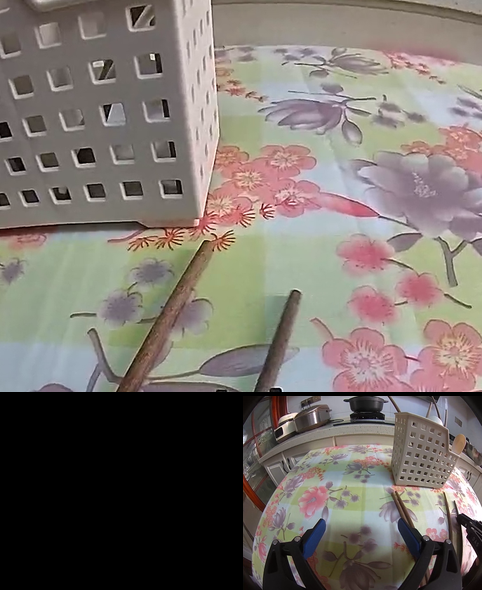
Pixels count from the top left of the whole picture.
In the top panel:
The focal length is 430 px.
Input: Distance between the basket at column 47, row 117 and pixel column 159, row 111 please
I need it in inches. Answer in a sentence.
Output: The distance from the basket at column 47, row 117 to pixel column 159, row 111 is 1.8 in.
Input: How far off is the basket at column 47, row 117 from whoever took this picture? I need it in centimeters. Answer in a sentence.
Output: From the lens, the basket at column 47, row 117 is about 15.7 cm away.
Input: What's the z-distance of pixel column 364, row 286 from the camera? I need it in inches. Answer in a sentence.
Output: Pixel column 364, row 286 sits 6.3 in from the camera.
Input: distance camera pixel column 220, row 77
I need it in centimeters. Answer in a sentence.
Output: The camera sees pixel column 220, row 77 at a depth of 34.0 cm.
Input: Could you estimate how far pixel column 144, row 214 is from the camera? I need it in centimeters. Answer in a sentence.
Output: Pixel column 144, row 214 appears at a camera distance of 18.8 cm.
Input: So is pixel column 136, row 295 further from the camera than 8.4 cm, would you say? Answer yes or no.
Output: Yes.
